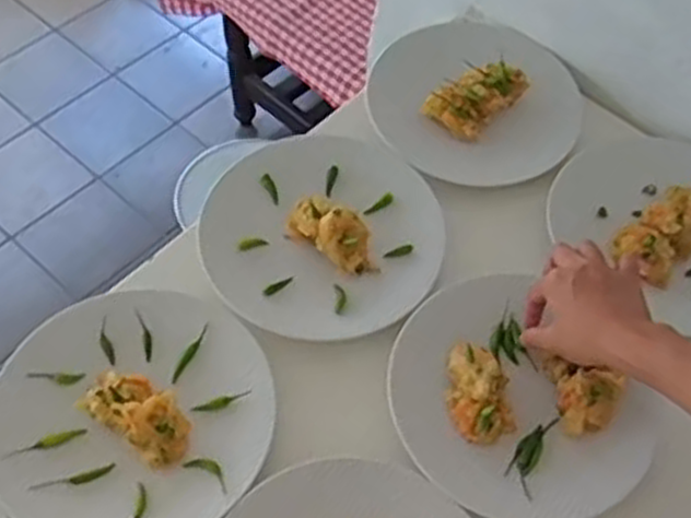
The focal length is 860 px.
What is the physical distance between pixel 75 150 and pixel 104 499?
1.257 m

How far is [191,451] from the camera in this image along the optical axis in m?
0.629

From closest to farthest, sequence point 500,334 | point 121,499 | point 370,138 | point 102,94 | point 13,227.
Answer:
point 121,499 → point 500,334 → point 370,138 → point 13,227 → point 102,94

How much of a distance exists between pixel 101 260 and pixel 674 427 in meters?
1.185

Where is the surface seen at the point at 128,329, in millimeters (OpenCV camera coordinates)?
(-168, 54, 677)

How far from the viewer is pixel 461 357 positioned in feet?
2.148

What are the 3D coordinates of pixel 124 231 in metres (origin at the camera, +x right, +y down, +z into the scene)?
(-0.411, -0.052, 1.616)

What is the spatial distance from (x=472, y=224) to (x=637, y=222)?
5.65 inches

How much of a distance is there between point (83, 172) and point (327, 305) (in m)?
1.140

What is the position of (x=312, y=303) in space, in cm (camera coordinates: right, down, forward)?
(-2.7, 3.6, 70.2)

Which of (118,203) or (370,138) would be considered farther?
(118,203)

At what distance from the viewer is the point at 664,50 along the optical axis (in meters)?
0.764

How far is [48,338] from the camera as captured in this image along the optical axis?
2.157 ft

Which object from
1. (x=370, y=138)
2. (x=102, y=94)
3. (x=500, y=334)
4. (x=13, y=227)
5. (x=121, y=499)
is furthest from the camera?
(x=102, y=94)

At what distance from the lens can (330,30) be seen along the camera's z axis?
139.9 centimetres

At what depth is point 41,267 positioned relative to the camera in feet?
5.252

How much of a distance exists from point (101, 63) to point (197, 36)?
0.714ft

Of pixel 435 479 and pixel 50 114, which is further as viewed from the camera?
pixel 50 114

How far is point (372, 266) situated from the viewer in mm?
717

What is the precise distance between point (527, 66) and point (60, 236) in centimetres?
108.8

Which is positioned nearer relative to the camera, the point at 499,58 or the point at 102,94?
the point at 499,58

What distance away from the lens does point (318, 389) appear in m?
0.670

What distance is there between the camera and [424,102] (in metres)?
0.802
